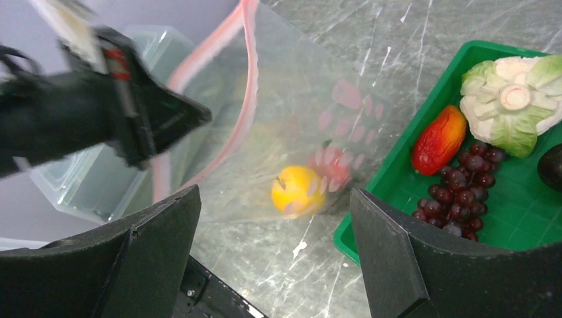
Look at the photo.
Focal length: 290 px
You're trying to reach the leafy vegetable @ (513, 106). Move left or right?
1: right
2: left
Answer:
1
How far in front of the tool tip does the leafy vegetable @ (513, 106) sit along the gripper's pointing direction, ignoring sideways offset?
1: 0.107 m
2: 0.192 m
3: 0.609 m
4: 0.342 m
Answer:
2
